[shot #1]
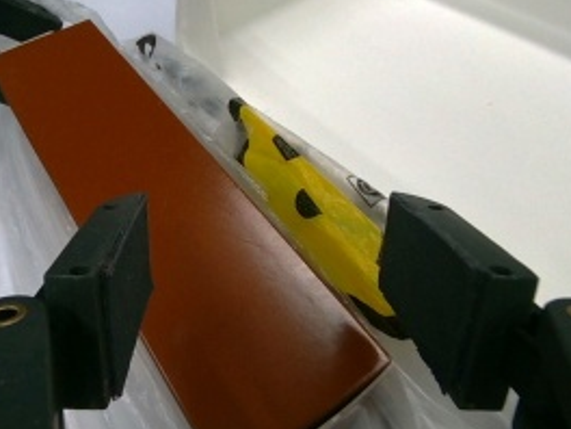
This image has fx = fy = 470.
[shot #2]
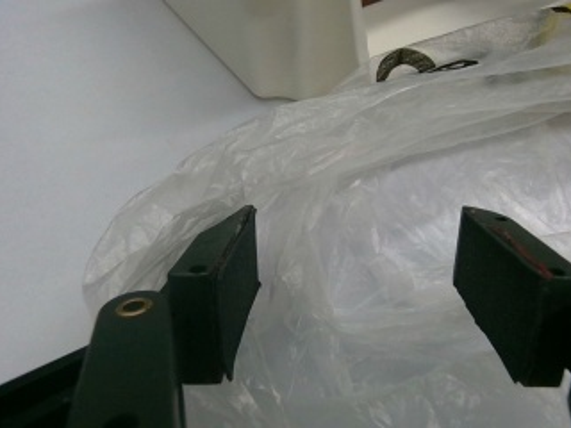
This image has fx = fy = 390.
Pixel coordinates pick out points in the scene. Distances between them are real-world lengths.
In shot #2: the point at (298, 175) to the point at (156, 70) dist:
4 inches
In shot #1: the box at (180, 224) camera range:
5 inches
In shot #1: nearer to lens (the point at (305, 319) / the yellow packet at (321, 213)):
the point at (305, 319)
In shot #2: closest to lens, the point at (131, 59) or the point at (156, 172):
the point at (156, 172)
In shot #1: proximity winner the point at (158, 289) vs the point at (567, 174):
the point at (158, 289)
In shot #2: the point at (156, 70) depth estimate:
8 inches
